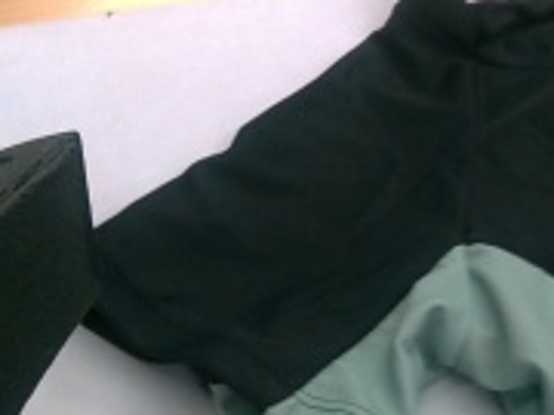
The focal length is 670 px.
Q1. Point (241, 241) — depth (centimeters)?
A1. 22.5

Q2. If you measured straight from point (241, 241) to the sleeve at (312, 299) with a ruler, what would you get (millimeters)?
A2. 32

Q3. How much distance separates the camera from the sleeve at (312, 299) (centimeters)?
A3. 21.0

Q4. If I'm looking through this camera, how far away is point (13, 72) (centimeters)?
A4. 28.9

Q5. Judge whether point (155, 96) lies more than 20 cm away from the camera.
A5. Yes.

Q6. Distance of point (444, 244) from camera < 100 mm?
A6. No.

